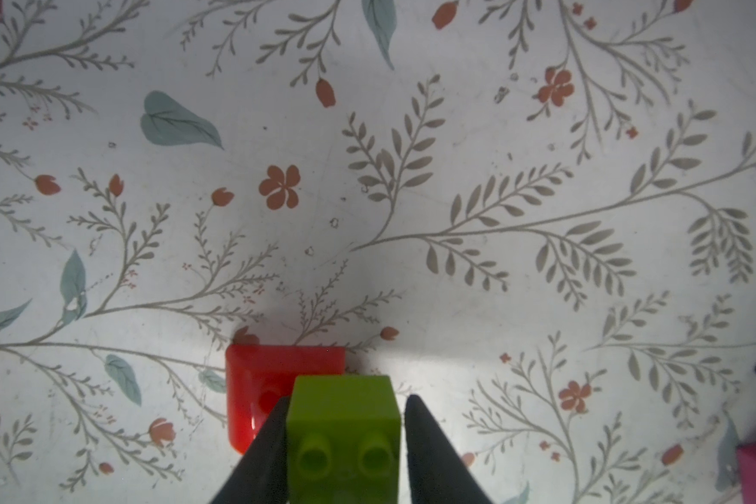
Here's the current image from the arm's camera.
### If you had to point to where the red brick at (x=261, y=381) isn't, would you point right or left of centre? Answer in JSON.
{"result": "right"}

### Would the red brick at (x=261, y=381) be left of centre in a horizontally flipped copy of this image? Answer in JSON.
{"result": "no"}

